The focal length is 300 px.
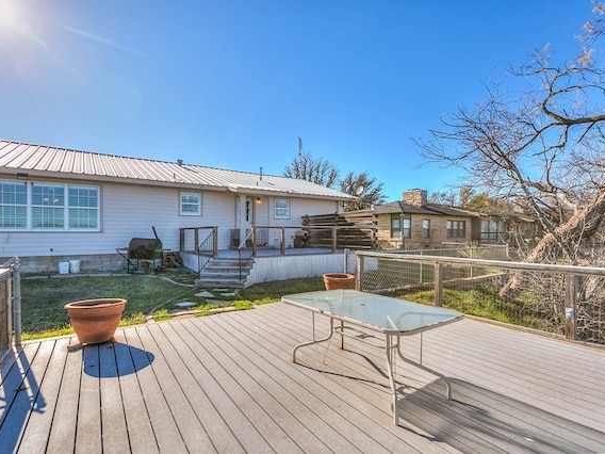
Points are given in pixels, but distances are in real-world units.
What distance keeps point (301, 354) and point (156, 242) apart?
734cm

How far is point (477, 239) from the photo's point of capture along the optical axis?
23691 millimetres

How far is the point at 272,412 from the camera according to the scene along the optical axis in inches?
82.8

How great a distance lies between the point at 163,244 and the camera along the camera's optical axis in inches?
402

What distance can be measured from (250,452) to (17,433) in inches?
58.8

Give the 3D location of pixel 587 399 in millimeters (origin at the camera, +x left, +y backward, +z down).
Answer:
(-2150, -2267, 1297)

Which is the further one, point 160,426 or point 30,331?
point 30,331

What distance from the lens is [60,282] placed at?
737 centimetres

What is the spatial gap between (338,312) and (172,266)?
28.9ft

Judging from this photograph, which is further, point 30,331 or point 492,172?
point 492,172

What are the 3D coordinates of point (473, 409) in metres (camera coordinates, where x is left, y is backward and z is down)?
(-1.21, -2.13, 1.30)

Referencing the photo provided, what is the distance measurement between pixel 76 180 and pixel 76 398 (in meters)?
8.69

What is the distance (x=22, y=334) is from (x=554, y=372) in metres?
6.26

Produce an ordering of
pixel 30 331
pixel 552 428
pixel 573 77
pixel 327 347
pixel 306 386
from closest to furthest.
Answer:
pixel 552 428
pixel 306 386
pixel 327 347
pixel 30 331
pixel 573 77

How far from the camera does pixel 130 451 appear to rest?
1.71 m

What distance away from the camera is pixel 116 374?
2721 millimetres

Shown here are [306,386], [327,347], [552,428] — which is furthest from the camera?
[327,347]

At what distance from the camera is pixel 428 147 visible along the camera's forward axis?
665 centimetres

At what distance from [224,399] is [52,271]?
9.07 meters

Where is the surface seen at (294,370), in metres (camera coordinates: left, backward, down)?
(0.08, -2.80, 1.33)

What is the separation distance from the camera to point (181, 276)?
28.4 ft

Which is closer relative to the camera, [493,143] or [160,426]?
[160,426]

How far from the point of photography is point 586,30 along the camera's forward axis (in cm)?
555
